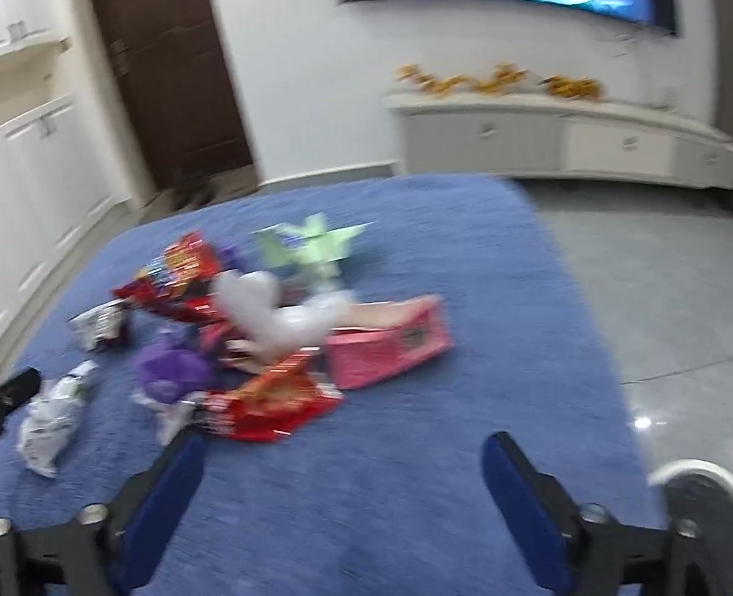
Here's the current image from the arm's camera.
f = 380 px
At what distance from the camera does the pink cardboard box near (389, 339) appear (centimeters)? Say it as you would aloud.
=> Twenty-two centimetres.
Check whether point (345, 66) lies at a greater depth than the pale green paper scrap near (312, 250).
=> Yes.
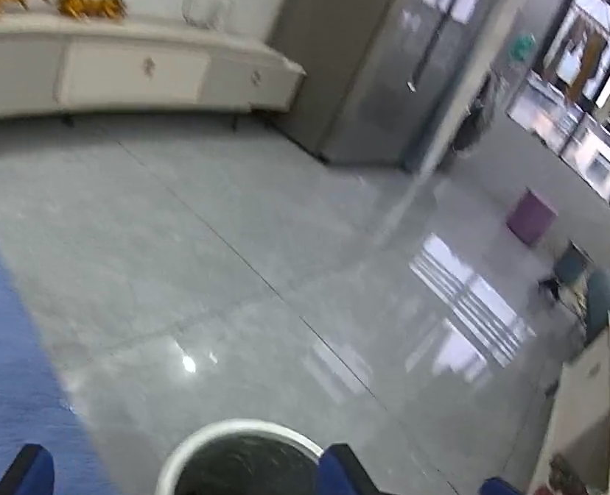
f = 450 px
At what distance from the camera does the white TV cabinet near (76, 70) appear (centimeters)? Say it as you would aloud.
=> One hundred twenty-four centimetres.
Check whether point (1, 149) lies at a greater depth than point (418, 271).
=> No.
